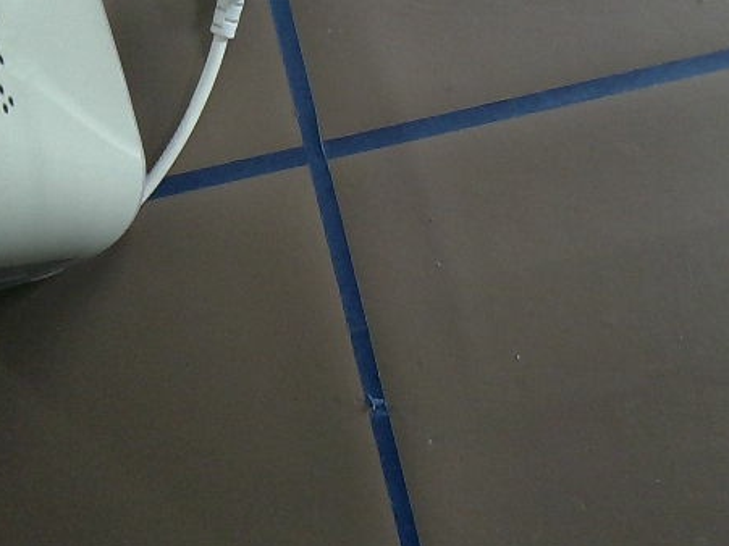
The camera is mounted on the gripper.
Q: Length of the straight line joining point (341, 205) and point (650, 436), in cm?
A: 19.6 centimeters
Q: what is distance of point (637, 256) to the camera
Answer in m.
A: 0.371 meters
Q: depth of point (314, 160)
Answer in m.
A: 0.371 meters
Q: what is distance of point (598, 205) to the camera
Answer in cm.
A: 36.9 centimeters
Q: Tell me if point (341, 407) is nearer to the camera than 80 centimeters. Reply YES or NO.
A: YES
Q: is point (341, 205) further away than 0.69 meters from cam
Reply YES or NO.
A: NO
